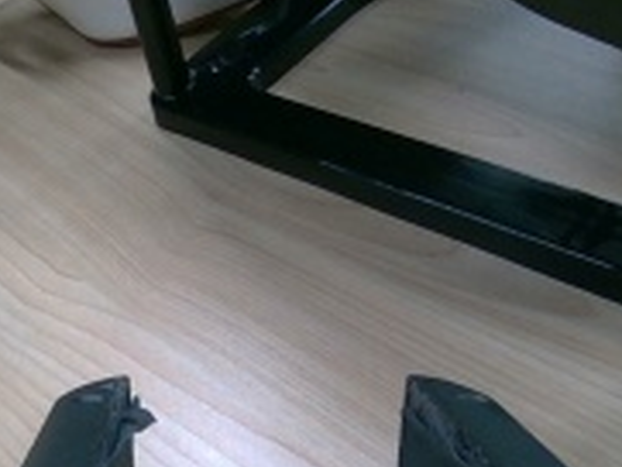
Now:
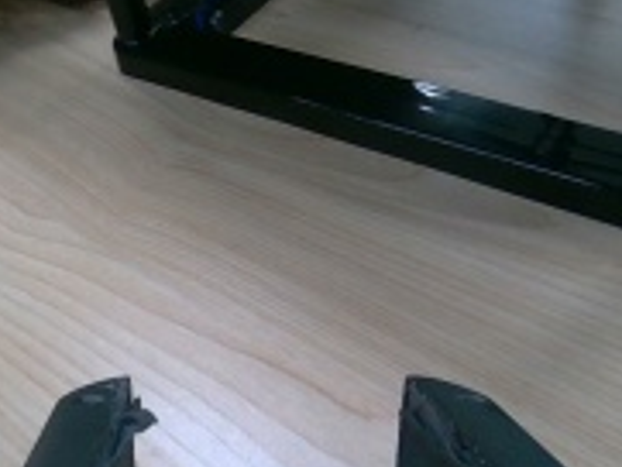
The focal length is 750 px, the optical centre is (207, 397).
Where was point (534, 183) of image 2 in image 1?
[574, 269]
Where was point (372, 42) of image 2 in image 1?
[413, 103]
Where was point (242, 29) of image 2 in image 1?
[279, 85]
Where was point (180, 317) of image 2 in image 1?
[204, 394]
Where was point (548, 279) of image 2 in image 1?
[584, 374]
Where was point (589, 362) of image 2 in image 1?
out of view
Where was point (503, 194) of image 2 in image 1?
[541, 276]
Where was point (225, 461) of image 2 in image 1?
out of view
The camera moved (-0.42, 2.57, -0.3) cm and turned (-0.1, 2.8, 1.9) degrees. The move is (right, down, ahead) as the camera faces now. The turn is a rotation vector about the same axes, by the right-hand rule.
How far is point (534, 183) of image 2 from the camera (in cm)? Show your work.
Match in image 1: (574, 269)
Lens distortion: small
Corrected for the turn = (574, 269) rotated by (0.1, -2.8, -1.9) degrees = (525, 259)
Disparity in y = 259 - 183 = 76 px
Pixels from centre = 259 - 397 = -138 px
Depth = (focal length × move down - pixels from centre × move ahead) / disparity = (750 × 2.57 - (-138) × (-0.3)) / 76 = (1927.5 - 41.4) / 76 = 1886.1 / 76 = 24.8 cm
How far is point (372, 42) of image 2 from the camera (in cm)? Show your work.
Match in image 1: (413, 103)
Lens distortion: small
Corrected for the turn = (413, 103) rotated by (0.1, -2.8, -1.9) degrees = (364, 99)
Disparity in y = 99 - 42 = 57 px
Pixels from centre = 99 - 397 = -298 px
Depth = (focal length × move down - pixels from centre × move ahead) / disparity = (750 × 2.57 - (-298) × (-0.3)) / 57 = (1927.5 - 89.4) / 57 = 1838.1 / 57 = 32.2 cm
